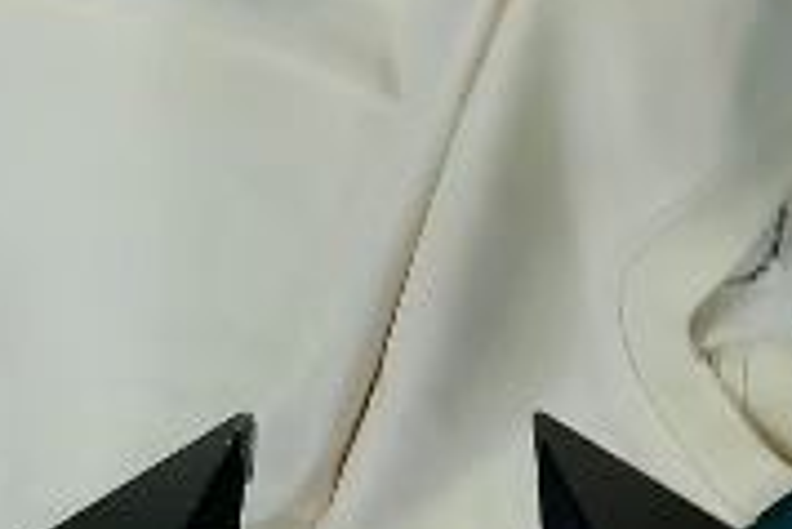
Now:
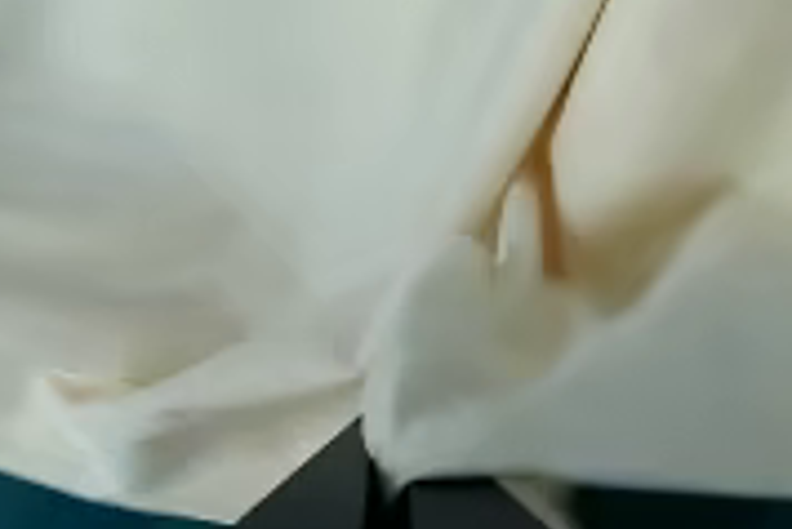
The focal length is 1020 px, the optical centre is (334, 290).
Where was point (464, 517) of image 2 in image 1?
on the gripper
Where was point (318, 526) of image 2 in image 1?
on the gripper
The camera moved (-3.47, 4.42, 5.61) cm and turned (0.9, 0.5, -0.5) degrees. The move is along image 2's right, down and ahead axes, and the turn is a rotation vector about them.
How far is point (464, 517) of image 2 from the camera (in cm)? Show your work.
Same point in image 1: it moves with the camera, so can't triangulate
Depth ≈ 12.9 cm
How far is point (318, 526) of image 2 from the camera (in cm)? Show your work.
Same point in image 1: it moves with the camera, so can't triangulate
Depth ≈ 12.2 cm
